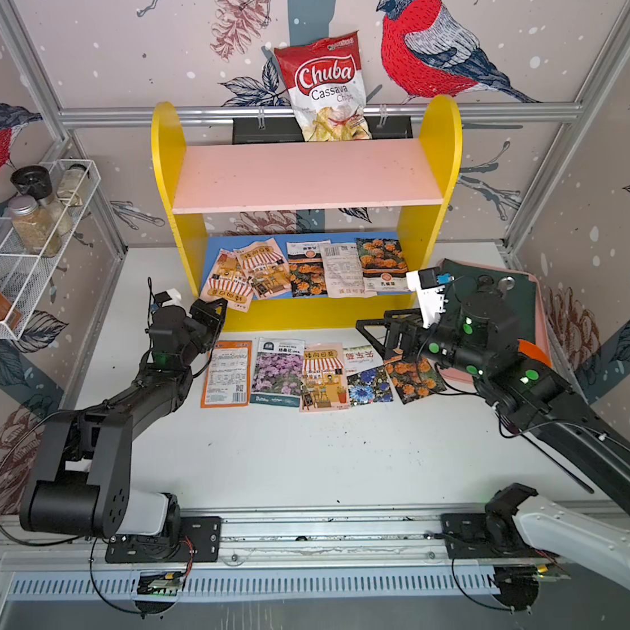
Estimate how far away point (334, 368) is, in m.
0.971
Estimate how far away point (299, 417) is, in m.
0.907
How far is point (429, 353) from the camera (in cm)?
62.6
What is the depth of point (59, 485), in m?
0.444
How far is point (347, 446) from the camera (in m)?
0.860
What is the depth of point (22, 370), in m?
0.854
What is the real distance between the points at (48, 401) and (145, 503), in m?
0.497
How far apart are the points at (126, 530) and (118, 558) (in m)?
0.277
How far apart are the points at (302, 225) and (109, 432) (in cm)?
88.2
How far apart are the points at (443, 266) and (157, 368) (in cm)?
81.9
